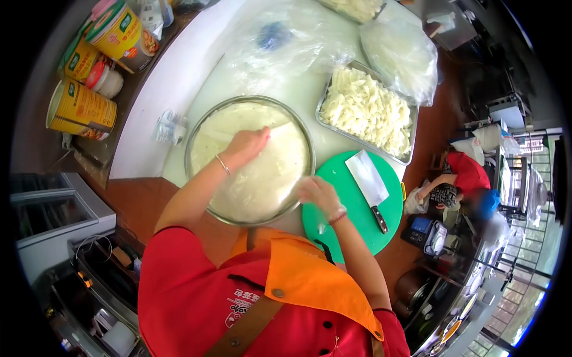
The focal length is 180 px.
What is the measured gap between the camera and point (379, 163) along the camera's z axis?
2.039ft

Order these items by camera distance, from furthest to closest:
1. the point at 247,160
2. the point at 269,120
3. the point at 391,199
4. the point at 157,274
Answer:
1. the point at 391,199
2. the point at 269,120
3. the point at 247,160
4. the point at 157,274

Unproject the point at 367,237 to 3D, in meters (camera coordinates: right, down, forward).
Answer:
(0.302, 0.217, 0.627)

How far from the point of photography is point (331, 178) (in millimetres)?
595

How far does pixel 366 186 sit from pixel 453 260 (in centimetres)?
196.4

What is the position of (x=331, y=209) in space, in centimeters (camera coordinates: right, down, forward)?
(10.5, 6.9, 42.9)

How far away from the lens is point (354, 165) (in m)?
0.601

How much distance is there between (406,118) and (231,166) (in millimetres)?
702

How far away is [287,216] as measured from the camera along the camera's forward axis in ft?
1.870

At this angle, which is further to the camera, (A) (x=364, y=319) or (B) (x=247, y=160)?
(B) (x=247, y=160)

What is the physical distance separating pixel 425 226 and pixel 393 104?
1.263 metres

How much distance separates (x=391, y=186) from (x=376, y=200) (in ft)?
0.309

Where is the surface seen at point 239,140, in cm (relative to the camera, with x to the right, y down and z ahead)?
(-12.3, -10.2, 44.7)

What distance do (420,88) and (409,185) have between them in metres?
1.126

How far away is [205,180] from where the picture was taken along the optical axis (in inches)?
16.09

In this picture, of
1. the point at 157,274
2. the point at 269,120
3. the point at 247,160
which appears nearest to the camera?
the point at 157,274

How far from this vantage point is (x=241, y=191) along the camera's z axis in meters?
0.553

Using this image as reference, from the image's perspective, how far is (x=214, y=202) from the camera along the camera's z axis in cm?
54.4

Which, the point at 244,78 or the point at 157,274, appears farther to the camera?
the point at 244,78

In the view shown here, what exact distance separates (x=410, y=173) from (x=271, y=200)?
1476 millimetres

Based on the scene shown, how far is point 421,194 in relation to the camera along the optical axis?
135.7cm

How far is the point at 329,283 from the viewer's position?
0.244 metres

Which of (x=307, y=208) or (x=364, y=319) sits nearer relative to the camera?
(x=364, y=319)
